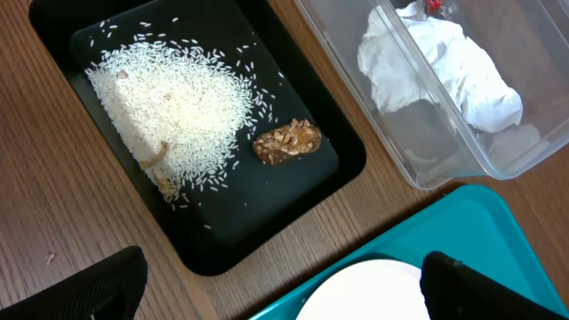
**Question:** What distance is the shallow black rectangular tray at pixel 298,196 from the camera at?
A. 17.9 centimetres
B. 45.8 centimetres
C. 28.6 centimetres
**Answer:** C. 28.6 centimetres

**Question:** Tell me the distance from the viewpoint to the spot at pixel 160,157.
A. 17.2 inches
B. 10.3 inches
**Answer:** B. 10.3 inches

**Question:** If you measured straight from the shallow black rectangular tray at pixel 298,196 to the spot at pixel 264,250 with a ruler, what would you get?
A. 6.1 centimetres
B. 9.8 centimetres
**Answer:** A. 6.1 centimetres

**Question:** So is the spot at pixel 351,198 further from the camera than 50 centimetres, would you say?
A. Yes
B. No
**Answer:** B. No

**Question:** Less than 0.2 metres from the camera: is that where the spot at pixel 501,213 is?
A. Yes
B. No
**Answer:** B. No

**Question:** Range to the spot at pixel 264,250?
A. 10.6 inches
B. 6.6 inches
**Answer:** A. 10.6 inches

